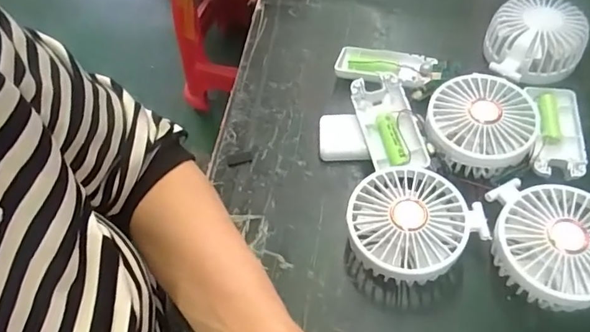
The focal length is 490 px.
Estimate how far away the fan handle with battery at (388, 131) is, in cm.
40.9
